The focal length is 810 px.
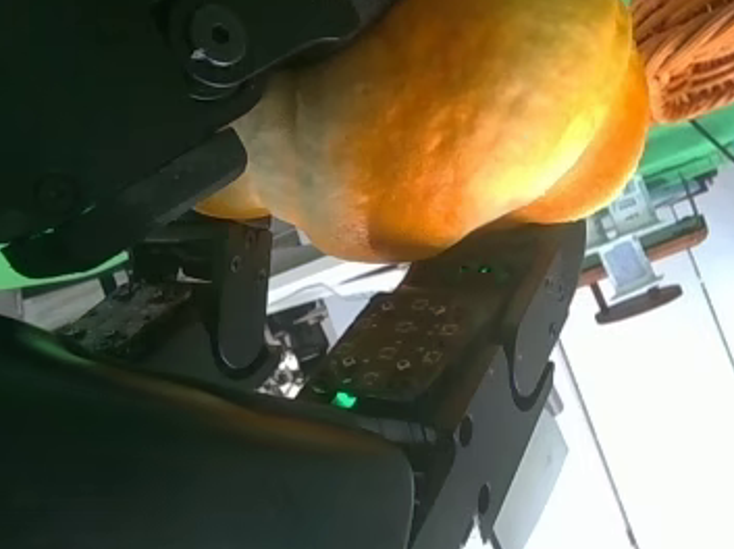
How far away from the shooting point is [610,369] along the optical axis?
1.90 m

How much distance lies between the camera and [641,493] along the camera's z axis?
1.90 metres

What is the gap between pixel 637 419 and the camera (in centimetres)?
189.0

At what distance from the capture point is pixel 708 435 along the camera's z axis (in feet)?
6.13

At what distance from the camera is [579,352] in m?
1.91

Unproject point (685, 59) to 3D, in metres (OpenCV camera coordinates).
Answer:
(0.083, -0.056, 0.204)

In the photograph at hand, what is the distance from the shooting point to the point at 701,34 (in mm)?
197

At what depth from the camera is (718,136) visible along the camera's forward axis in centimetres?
81.2

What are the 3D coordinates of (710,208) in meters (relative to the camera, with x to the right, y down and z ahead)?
(0.797, -0.153, 1.833)

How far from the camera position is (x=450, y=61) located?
94 mm

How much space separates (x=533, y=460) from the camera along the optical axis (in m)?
1.35
